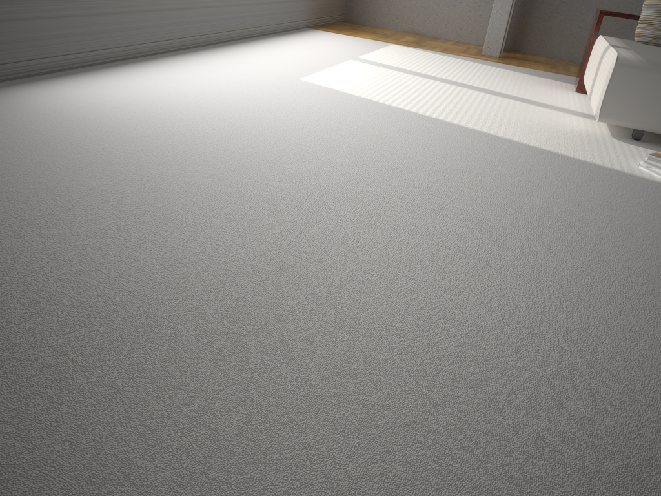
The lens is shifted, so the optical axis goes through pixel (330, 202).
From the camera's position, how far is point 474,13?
745 centimetres

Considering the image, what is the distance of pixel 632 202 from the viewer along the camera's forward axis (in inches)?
103

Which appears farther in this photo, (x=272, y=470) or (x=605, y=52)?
(x=605, y=52)

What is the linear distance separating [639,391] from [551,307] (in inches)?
13.8

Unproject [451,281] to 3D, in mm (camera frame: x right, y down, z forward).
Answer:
(368, 240, 1735)

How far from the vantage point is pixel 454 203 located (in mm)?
2321

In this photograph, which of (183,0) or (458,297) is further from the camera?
(183,0)

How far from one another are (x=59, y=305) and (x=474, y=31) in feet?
23.3

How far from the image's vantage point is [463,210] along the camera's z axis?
7.43ft

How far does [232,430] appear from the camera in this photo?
1098mm

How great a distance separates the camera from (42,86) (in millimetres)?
3085

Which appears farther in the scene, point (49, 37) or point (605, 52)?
point (605, 52)

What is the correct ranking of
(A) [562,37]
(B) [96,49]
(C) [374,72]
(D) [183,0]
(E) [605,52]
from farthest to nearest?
(A) [562,37], (C) [374,72], (D) [183,0], (E) [605,52], (B) [96,49]

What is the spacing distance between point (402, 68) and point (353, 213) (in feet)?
10.8

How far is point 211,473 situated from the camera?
1.00 meters

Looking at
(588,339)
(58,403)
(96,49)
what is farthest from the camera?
(96,49)

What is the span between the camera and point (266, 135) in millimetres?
2807

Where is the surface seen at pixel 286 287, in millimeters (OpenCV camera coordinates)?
(-121, 235, 1586)

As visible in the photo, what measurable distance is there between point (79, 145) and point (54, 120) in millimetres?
360

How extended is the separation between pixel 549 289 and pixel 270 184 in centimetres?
109

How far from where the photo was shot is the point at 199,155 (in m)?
2.44

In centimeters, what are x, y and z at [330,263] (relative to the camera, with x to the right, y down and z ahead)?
(0, 19, 174)

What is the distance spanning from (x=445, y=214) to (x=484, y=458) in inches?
46.4
